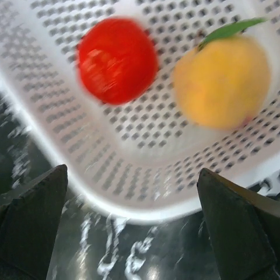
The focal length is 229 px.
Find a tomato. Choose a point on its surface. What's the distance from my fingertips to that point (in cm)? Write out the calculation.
Where the fingertips would meet: pixel (130, 172), depth ≈ 14.9 cm
Tomato: pixel (117, 60), depth ≈ 18.7 cm
Ahead = object depth - fingertip depth = 18.7 - 14.9 = 3.8 cm
Right of the fingertips ≈ -1.1 cm
Down from the fingertips ≈ -8.7 cm
Total distance = sqrt(ahead^2 + right^2 + down^2) = sqrt(3.8^2 + (-1.1)^2 + (-8.7)^2) = 9.6 cm
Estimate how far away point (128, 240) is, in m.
0.302
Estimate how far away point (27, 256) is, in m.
0.094
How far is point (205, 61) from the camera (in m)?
0.168
